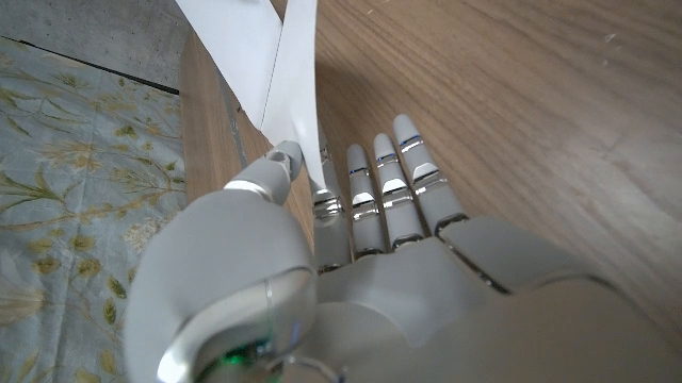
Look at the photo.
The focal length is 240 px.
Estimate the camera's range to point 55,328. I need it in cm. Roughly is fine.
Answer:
31 centimeters
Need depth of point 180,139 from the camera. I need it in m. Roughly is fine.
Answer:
0.70 meters
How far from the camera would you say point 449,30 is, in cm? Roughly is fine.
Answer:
16 centimeters
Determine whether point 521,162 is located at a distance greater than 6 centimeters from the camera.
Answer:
yes
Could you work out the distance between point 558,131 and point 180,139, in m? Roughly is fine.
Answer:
0.83 meters
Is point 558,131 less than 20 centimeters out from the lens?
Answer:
yes
